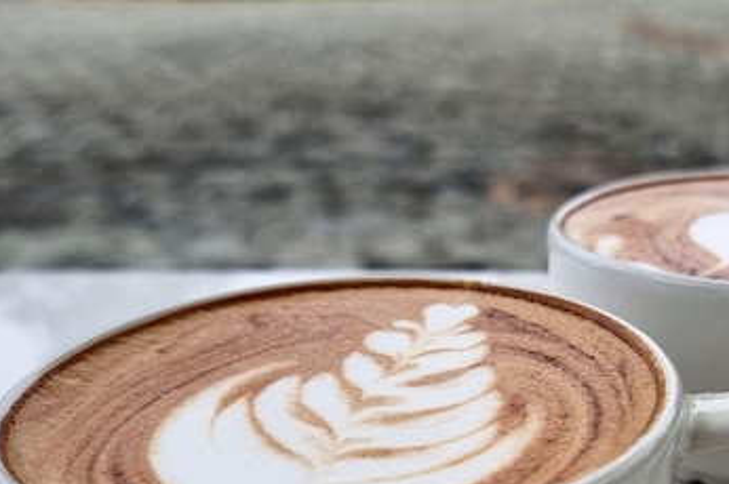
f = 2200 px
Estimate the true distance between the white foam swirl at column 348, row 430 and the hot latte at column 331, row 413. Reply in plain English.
I get 0.009 m.
